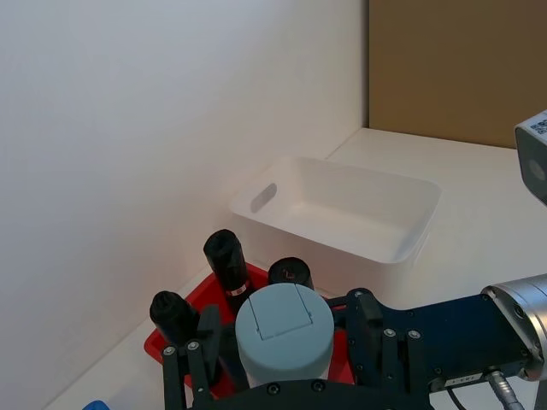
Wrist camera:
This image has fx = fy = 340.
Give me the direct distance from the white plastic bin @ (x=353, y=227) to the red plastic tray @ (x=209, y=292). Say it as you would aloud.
Twenty-nine centimetres
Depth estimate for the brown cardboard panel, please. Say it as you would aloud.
Seventy-six centimetres
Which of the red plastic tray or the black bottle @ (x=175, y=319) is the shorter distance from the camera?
The black bottle
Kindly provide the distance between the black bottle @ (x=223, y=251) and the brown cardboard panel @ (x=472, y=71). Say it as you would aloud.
Seventy-one centimetres
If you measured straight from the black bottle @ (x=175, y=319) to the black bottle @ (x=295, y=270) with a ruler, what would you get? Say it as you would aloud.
Fourteen centimetres
